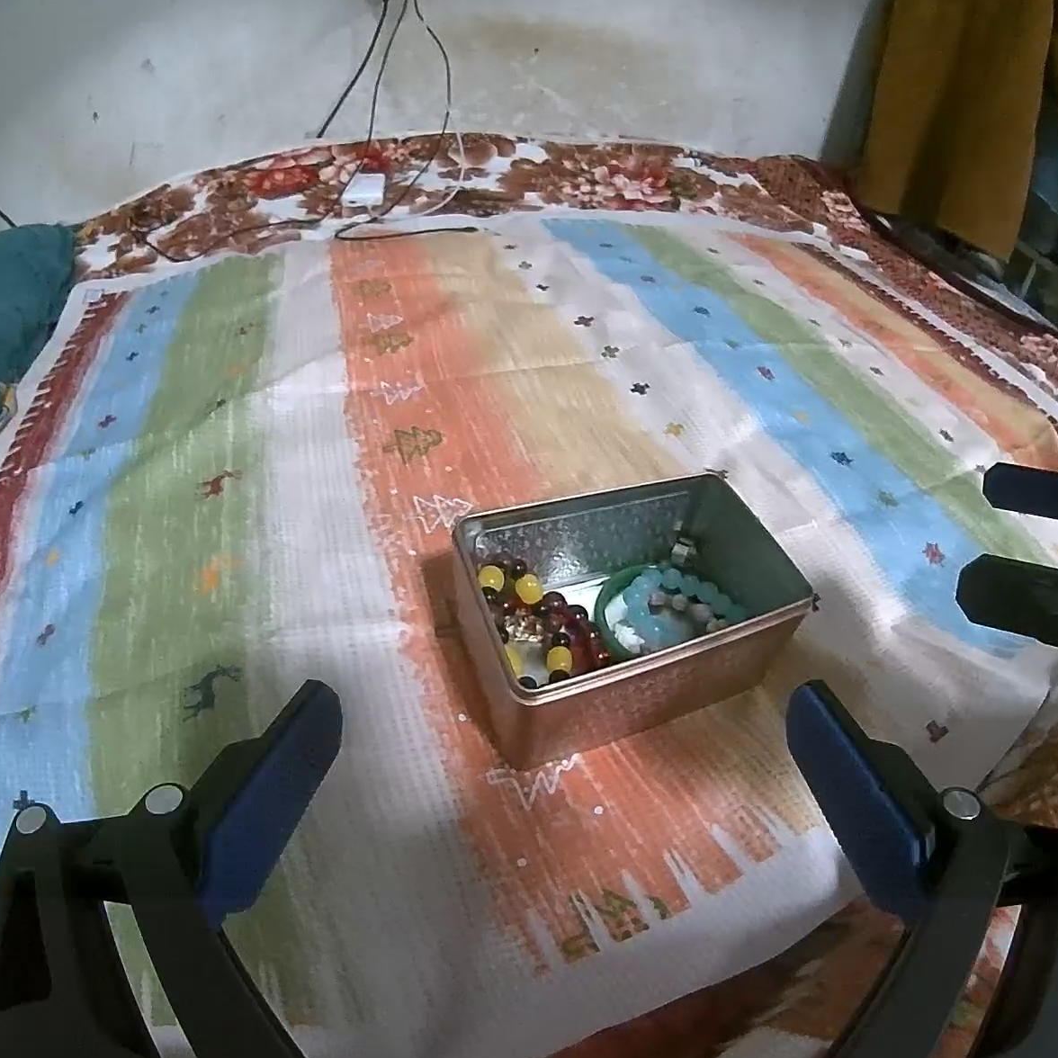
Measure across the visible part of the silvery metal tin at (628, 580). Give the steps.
Physical size ≈ 11.1 cm
Edges: (604, 491), (668, 721)
Size in the image = √((668 − 604)² + (721 − 491)²) = 239 px
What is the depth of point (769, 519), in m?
0.347
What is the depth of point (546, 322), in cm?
50.0
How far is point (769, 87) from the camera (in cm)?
94.3
